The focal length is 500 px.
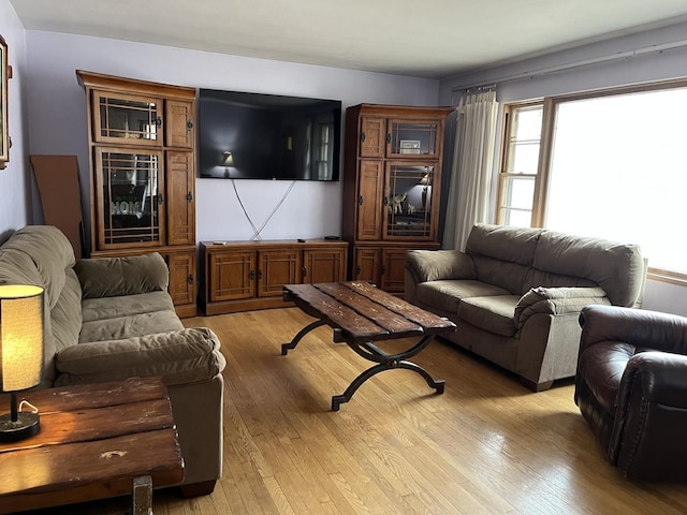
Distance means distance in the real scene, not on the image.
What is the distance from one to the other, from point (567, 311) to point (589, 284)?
51 centimetres

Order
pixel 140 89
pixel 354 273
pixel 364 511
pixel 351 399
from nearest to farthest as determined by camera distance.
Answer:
pixel 364 511 < pixel 351 399 < pixel 140 89 < pixel 354 273

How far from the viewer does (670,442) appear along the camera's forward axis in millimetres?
2199

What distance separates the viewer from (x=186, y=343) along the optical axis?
1960 mm

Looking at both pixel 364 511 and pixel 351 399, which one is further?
pixel 351 399

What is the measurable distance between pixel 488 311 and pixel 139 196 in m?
3.00

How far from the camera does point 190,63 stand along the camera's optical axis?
15.4ft

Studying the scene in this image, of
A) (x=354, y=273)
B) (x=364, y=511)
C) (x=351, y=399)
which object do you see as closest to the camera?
(x=364, y=511)

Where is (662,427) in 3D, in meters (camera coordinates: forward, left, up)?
(2.20, -1.40, -0.75)

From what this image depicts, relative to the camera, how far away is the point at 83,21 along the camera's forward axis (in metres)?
3.86

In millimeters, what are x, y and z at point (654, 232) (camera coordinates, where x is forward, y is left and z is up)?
(3768, -2340, 190)

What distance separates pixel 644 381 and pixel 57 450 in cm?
226

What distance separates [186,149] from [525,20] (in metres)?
2.89

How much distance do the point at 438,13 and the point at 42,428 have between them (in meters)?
3.30

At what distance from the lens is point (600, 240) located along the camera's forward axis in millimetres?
3607

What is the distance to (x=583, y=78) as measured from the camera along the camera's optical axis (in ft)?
13.6

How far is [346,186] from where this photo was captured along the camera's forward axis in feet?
17.9

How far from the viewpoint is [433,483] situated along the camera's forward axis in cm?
223

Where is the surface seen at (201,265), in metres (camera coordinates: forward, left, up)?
(4.95, 1.41, -0.08)

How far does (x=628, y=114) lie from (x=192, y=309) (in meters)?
4.04

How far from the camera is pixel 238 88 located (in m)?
4.93

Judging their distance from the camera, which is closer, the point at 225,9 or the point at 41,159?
the point at 225,9

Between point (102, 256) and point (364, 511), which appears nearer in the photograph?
point (364, 511)
